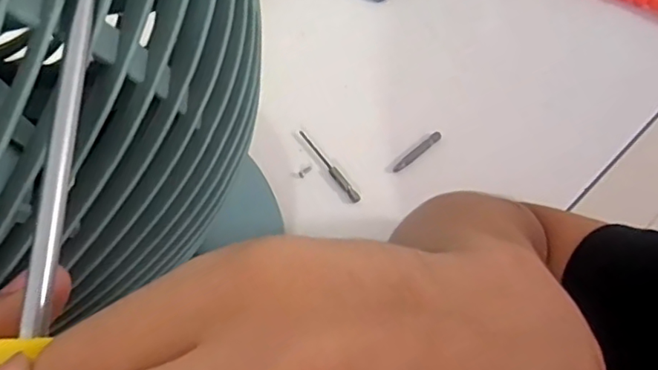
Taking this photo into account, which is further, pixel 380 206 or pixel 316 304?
pixel 380 206

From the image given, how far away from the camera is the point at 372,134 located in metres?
0.453

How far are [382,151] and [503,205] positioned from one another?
14.2cm

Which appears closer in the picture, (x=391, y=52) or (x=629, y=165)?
(x=391, y=52)

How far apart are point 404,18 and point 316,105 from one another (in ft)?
0.393

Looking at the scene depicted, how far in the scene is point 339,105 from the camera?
18.08 inches

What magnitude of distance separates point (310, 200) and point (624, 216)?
1.281 meters

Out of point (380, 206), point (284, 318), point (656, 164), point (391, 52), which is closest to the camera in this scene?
point (284, 318)

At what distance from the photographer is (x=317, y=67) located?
46.8cm

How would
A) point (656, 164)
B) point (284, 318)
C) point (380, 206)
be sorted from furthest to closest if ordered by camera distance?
point (656, 164), point (380, 206), point (284, 318)

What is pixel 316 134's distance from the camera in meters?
0.449

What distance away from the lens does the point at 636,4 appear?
19.27 inches

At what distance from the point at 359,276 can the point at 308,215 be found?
0.327 m

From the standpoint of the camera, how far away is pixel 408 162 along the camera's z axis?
43.7 cm

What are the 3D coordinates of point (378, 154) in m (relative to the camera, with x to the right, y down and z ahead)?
(0.040, -0.024, 0.446)

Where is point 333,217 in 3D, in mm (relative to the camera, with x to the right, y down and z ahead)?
(3, 25, 424)

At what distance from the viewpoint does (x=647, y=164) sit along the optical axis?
4.665ft

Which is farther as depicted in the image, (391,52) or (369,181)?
(391,52)

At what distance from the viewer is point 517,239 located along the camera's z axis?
31.3 cm

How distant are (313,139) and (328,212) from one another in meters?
0.063

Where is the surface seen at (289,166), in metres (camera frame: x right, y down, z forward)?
(-0.031, -0.014, 0.441)

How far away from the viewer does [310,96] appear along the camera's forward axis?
459mm

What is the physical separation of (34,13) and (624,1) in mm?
507
